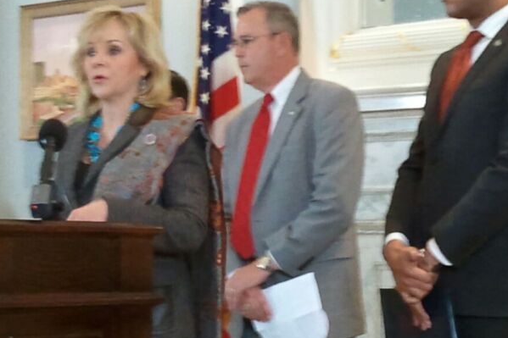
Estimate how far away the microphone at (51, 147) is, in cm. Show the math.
Opposite edges: (50, 119), (46, 220)
True size parallel to the image plane ≈ 20.7 cm
Size in the image = √((50 − 46)² + (220 − 119)²) = 101 px
Focal length ≈ 1080 px
Distance = focal length × true size ÷ size in the image = 1080 × 20.7 ÷ 101 = 221.3 cm
